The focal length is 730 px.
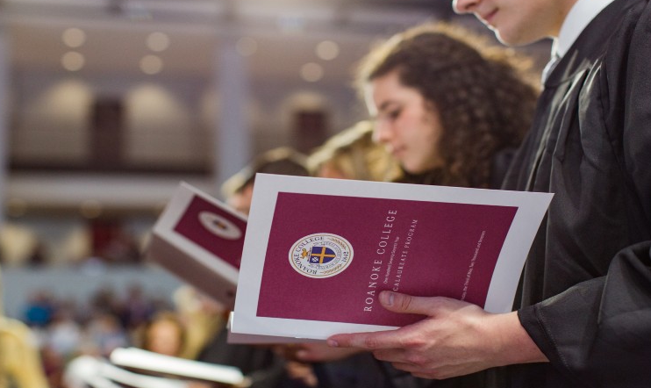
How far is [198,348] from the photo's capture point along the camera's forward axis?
4056mm

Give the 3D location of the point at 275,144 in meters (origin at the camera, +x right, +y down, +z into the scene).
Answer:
(-1.21, -1.21, 17.75)

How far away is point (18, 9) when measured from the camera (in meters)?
13.0

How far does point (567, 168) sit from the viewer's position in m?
1.38

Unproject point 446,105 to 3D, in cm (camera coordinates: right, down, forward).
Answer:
(34, -25, 205)

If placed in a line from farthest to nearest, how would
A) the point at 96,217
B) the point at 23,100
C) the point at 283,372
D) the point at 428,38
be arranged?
1. the point at 96,217
2. the point at 23,100
3. the point at 283,372
4. the point at 428,38

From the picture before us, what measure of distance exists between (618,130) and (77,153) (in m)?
17.2

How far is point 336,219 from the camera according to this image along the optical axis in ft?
4.02

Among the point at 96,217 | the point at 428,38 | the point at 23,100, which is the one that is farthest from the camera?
the point at 96,217

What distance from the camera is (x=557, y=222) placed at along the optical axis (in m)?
1.35

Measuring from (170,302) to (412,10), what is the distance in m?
7.33

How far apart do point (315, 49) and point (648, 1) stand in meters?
14.4

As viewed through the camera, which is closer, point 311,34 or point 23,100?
point 311,34

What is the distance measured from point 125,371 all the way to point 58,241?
1847 centimetres

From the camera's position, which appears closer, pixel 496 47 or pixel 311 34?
pixel 496 47

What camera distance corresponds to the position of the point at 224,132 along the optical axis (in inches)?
542

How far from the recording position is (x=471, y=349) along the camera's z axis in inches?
50.0

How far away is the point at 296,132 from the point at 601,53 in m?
16.6

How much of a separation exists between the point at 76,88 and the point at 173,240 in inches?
653

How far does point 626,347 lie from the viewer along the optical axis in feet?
3.81

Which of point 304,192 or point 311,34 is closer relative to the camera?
point 304,192

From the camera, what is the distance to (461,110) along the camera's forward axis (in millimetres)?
2023

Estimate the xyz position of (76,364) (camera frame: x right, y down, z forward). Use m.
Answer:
(-2.03, 1.39, 5.90)
